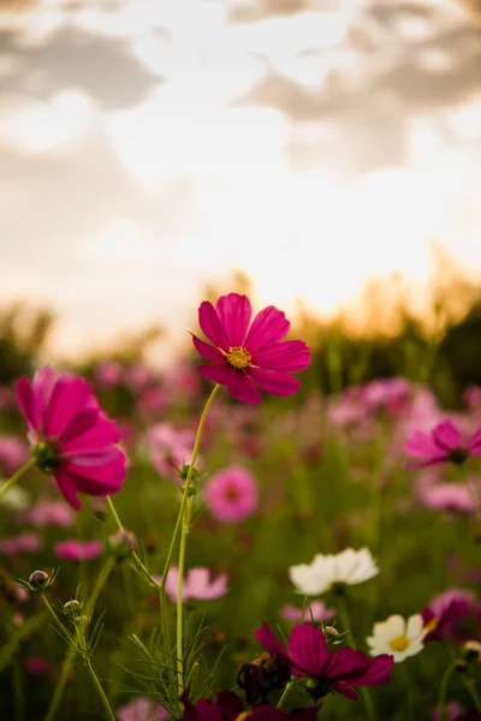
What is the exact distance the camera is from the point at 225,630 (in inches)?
56.5

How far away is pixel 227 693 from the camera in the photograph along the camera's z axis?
43 centimetres

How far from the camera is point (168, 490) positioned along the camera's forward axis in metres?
2.23

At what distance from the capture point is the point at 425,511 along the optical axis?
247cm

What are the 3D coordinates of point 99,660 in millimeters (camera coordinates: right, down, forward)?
(-255, 541, 1266)

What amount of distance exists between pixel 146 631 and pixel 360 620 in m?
0.53

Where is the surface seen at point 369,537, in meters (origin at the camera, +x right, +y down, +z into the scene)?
(0.25, 0.34, 1.33)

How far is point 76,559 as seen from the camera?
3.43 feet

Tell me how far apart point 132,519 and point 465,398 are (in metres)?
1.19

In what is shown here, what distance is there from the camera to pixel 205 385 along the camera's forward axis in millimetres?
4820

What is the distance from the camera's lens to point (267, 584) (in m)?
1.58

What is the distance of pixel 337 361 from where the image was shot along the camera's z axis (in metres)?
1.27

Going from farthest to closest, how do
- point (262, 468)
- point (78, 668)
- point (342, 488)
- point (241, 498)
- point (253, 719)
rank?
point (262, 468) > point (342, 488) > point (241, 498) > point (78, 668) > point (253, 719)

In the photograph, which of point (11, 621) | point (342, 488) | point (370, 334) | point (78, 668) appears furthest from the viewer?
point (342, 488)

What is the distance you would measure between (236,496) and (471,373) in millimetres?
4057

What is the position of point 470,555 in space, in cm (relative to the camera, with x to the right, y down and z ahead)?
(60, 51, 182)

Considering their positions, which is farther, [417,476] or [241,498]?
[417,476]

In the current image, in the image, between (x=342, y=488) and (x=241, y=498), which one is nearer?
(x=241, y=498)

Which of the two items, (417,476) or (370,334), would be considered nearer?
(370,334)

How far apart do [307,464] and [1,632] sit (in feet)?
5.92

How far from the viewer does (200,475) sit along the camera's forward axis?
0.58 meters

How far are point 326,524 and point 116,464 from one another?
5.83 feet

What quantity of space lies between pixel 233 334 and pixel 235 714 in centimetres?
29
